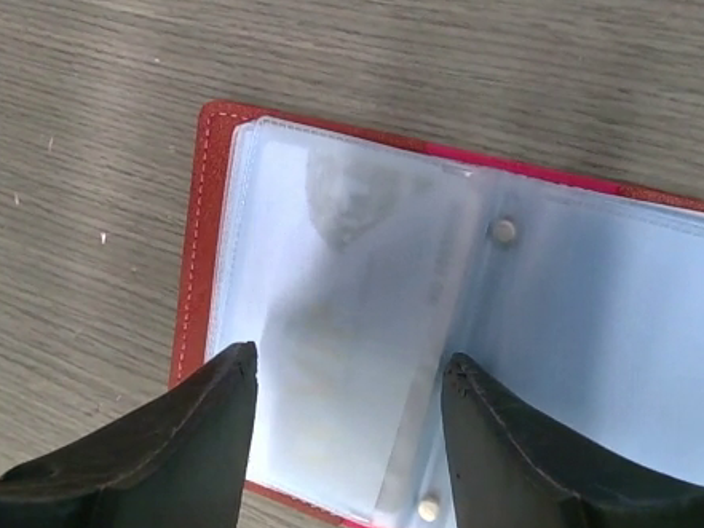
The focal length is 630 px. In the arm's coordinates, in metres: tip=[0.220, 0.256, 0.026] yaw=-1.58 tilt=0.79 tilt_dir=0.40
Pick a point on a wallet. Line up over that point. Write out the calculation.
Wallet: at (687, 330)
Spot straight below the gripper: (361, 355)
Offset right in the picture ≈ 0.073 m
Offset up in the picture ≈ 0.013 m
Picture right, in the arm's axes = (cos(yaw), sin(yaw)) = (cos(-1.58), sin(-1.58)) = (-0.009, -1.000)
Picture up, in the arm's axes = (-sin(yaw), cos(yaw)) = (1.000, -0.009)
Move = offset right · picture right + offset up · picture up = 0.073 · (-0.009, -1.000) + 0.013 · (1.000, -0.009) = (0.012, -0.073) m
New position = tip + move = (0.220, 0.256) + (0.012, -0.073) = (0.232, 0.183) m
Length of the move = √(0.012² + (-0.073)²) = 0.074 m
Lined up to begin with (within 0.02 m)? 0.074 ≥ 0.02, so no
